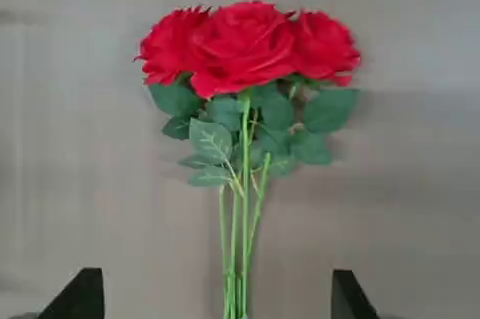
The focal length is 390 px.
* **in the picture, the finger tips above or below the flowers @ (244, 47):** Below.
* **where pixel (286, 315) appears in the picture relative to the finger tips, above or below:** Below.
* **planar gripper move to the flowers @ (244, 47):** Right 0.8 cm; up 11.3 cm.
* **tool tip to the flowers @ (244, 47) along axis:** 19.3 cm.
